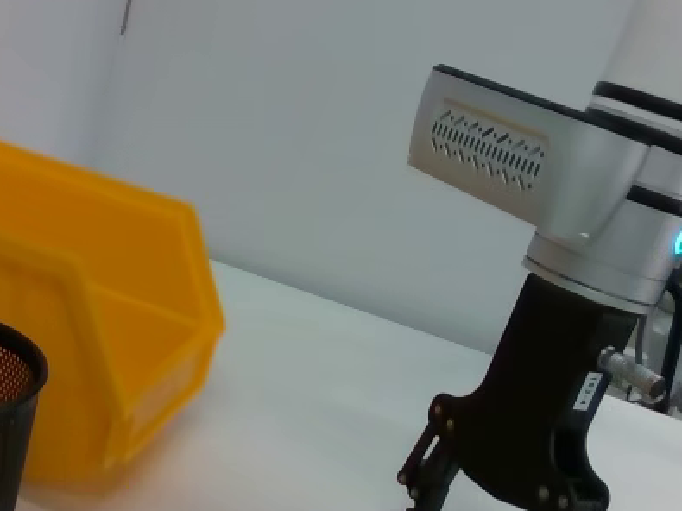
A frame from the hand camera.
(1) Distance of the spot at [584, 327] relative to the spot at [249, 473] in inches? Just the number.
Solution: 8.3
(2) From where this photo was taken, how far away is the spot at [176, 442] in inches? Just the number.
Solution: 22.2
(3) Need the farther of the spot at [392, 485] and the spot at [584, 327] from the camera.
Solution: spot at [392, 485]
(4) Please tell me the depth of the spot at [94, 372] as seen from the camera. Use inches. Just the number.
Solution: 17.6
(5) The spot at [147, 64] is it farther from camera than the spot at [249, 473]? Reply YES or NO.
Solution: YES
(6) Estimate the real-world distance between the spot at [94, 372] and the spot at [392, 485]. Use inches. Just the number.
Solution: 8.3
